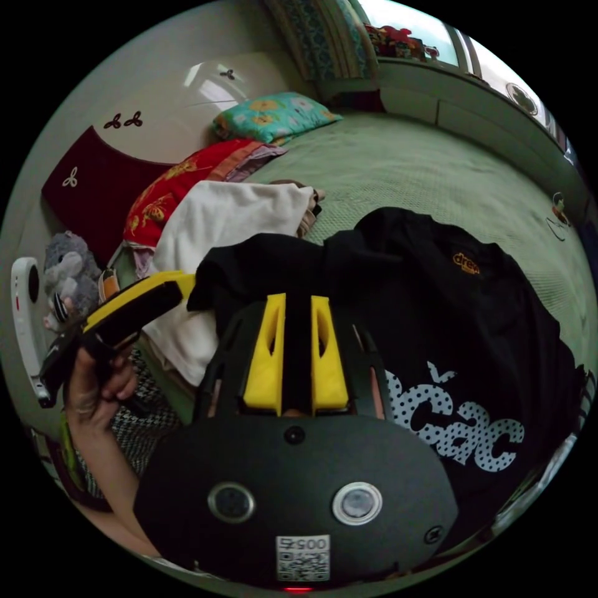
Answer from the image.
> When you look at this photo, can you tell me which of the two, the point at (x=307, y=436) or the point at (x=430, y=376), is positioned farther away from the camera that took it? Tell me briefly.
Probably the point at (x=430, y=376).
> When you look at this photo, can you tell me which of the two, the point at (x=165, y=381) or the point at (x=265, y=231), is positioned farther away from the camera that took it? Tell me briefly.
Probably the point at (x=165, y=381).
> When you look at this photo, can you tell me which of the two, the point at (x=217, y=216) or the point at (x=368, y=195), is positioned farther away from the camera that took it? Tell me briefly.
Probably the point at (x=368, y=195).
> If you stretched a string from the point at (x=307, y=436) straight to the point at (x=265, y=231), how long would it be? Answer in a sentence.
I'd say 238 mm.
> What distance separates the point at (x=368, y=195) from the point at (x=165, y=381)? Tell me briefly.
About 563 mm apart.
> From the camera, how far is the point at (x=199, y=195)? Tell me briefly.
Approximately 268 mm.
> Q: distance between the point at (x=199, y=195) and the point at (x=217, y=216)? Answer in a sentence.
That's roughly 82 mm.
